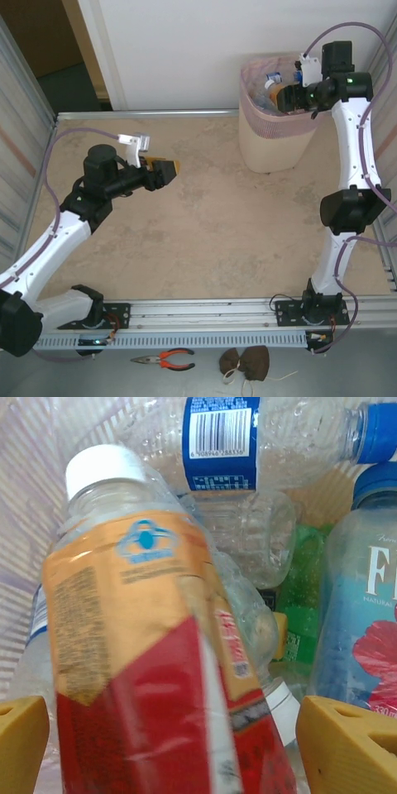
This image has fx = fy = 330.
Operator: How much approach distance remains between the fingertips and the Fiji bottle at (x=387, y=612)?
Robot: 0.051 m
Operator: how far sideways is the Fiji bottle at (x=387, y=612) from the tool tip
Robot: right 0.090 m
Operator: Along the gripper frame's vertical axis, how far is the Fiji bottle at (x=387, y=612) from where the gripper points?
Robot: up 0.004 m
